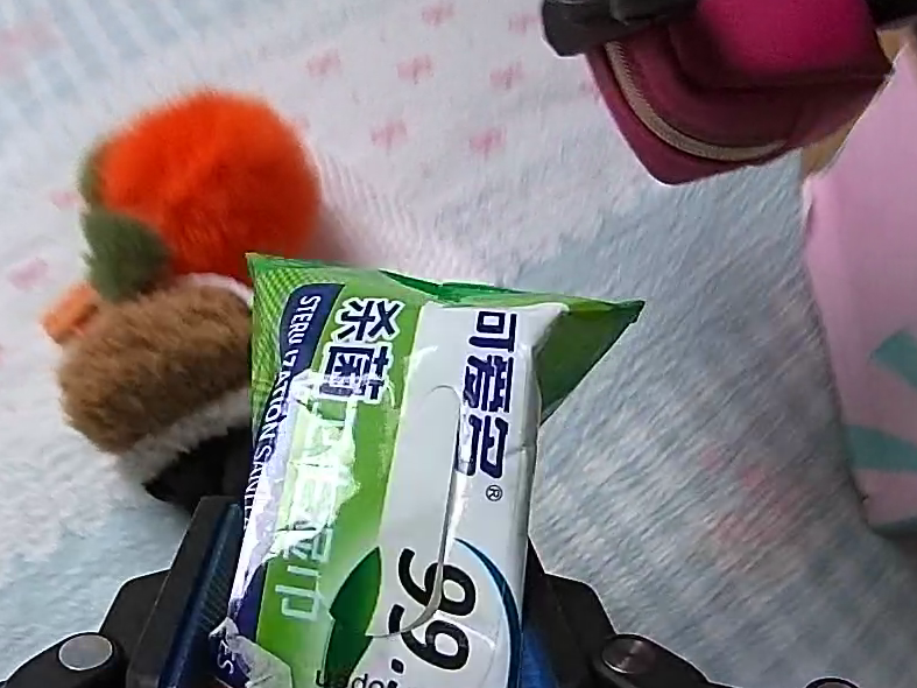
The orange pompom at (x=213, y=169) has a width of 56 millimetres.
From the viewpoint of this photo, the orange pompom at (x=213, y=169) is 211 millimetres away.
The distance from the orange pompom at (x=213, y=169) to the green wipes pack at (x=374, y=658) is 166 millimetres.
